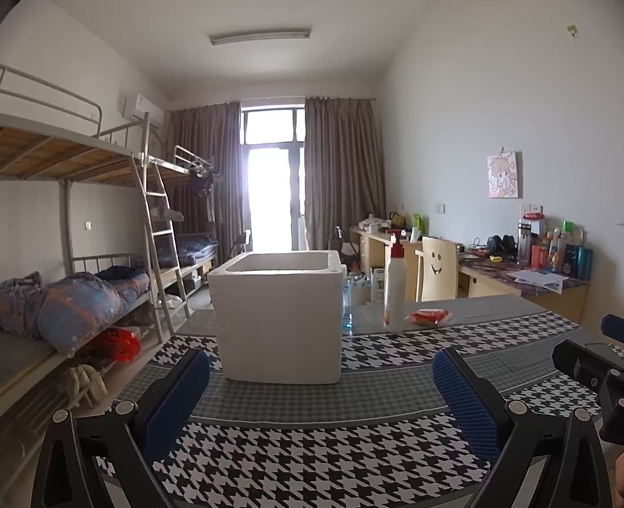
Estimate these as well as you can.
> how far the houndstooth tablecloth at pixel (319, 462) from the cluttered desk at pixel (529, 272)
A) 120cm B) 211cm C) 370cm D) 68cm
A
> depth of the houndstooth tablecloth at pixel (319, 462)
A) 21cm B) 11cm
A
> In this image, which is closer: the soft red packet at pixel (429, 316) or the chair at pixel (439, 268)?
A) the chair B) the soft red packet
B
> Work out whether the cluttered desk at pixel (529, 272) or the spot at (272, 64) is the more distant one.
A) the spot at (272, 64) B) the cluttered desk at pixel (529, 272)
A
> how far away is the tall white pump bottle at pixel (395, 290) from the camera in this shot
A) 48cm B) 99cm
A
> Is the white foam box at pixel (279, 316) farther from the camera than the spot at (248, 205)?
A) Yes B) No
B
